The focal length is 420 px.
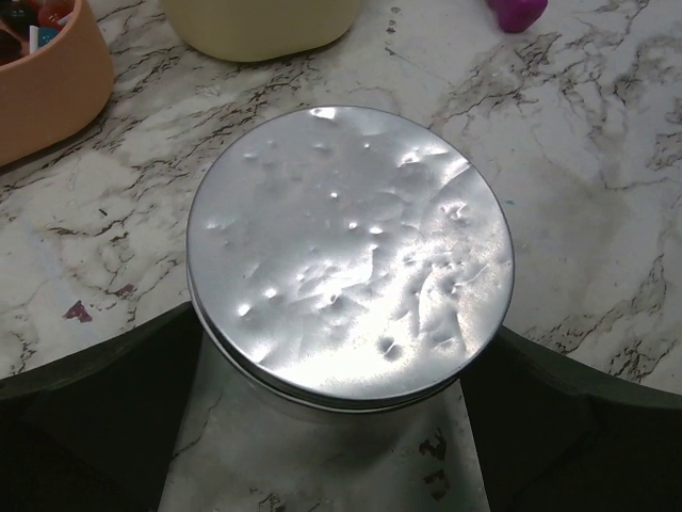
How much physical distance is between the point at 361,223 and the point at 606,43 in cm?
25.1

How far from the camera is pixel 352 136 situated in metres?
0.12

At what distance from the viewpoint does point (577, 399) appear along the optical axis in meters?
0.07

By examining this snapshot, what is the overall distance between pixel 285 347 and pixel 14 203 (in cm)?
14.5

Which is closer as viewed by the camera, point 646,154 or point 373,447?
point 373,447

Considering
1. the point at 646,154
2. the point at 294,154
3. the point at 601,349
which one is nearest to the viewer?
the point at 294,154

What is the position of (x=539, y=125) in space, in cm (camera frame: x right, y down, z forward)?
(10.3, -7.1, 21.8)

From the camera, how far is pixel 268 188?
0.10 meters

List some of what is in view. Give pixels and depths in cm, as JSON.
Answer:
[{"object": "tan tray", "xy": [261, 27], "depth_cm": 18.4}, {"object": "dented silver lid", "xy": [350, 254], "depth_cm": 9.9}, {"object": "orange tray", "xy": [54, 75], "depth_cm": 14.8}]

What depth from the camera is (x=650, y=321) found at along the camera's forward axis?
179 mm

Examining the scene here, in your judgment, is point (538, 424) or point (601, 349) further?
point (601, 349)

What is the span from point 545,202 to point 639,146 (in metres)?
0.07

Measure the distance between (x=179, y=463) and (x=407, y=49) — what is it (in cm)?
22.3

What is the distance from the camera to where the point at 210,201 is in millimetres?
102

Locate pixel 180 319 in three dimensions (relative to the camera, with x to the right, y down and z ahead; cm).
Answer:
(-5.1, 1.8, 12.9)

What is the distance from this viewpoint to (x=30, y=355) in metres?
0.14

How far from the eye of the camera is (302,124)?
0.376 feet

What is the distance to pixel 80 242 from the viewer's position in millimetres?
160
